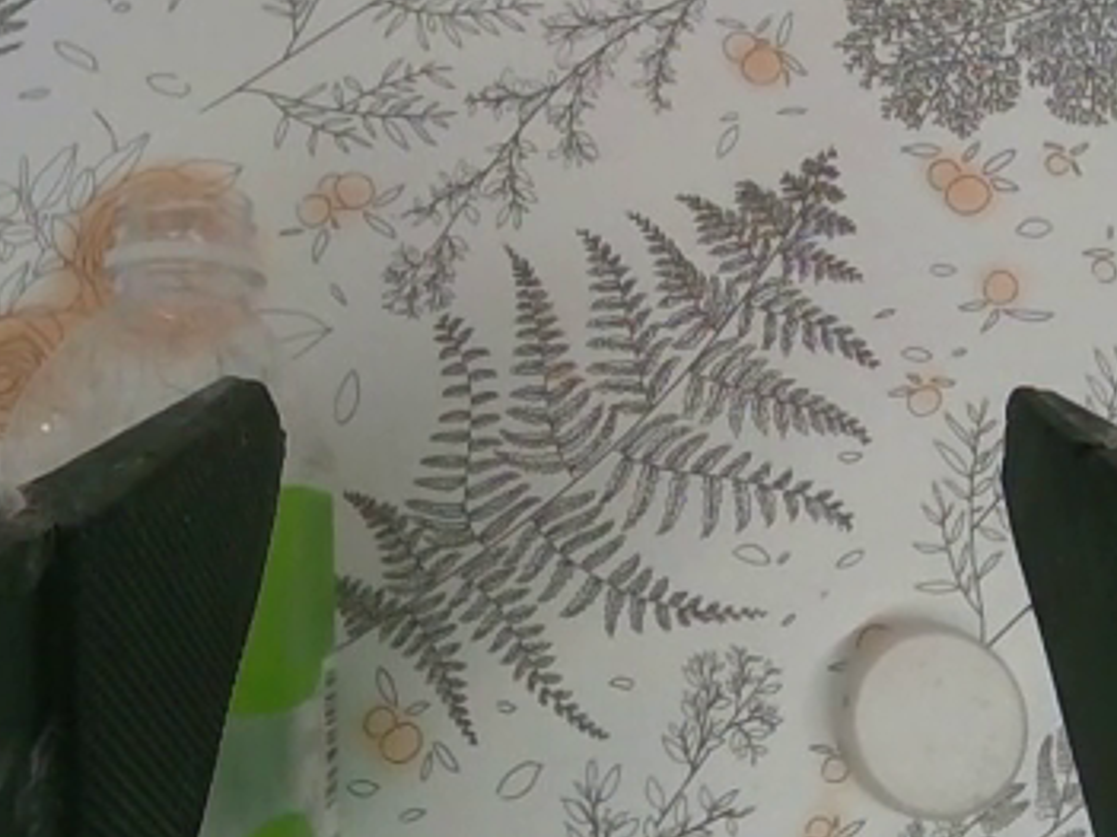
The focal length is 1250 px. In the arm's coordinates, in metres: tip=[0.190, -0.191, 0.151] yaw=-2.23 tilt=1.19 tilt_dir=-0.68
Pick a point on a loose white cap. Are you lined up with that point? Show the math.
Loose white cap: at (924, 714)
Where the gripper would land, going straight down: (609, 527)
Error right in the picture: about 0.067 m
Error up in the picture: about -0.041 m
Picture right, in the arm's axes = (cos(yaw), sin(yaw)) = (cos(-2.23), sin(-2.23)) = (-0.612, -0.790)
Picture up, in the arm's axes = (-sin(yaw), cos(yaw)) = (0.790, -0.612)
Move = error right * picture right + error up * picture up = 0.067 * (-0.612, -0.790) + (-0.041) * (0.790, -0.612) = (-0.073, -0.028) m
Target = tip + move = (0.190, -0.191) + (-0.073, -0.028) = (0.117, -0.219) m
Distance to move = sqrt((-0.073)^2 + (-0.028)^2) = 0.078 m
Lined up (within 0.02 m)? 0.078 >= 0.02, so no
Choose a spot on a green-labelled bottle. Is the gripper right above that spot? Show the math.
Green-labelled bottle: at (272, 743)
Where the gripper would land, going straight down: (609, 527)
Error right in the picture: about -0.061 m
Error up in the picture: about -0.044 m
Picture right, in the arm's axes = (cos(yaw), sin(yaw)) = (cos(-2.23), sin(-2.23)) = (-0.612, -0.790)
Picture up, in the arm's axes = (-sin(yaw), cos(yaw)) = (0.790, -0.612)
Move = error right * picture right + error up * picture up = -0.061 * (-0.612, -0.790) + (-0.044) * (0.790, -0.612) = (0.003, 0.075) m
Target = tip + move = (0.190, -0.191) + (0.003, 0.075) = (0.193, -0.116) m
Distance to move = sqrt(0.003^2 + 0.075^2) = 0.075 m
Lined up (within 0.02 m)? 0.075 >= 0.02, so no
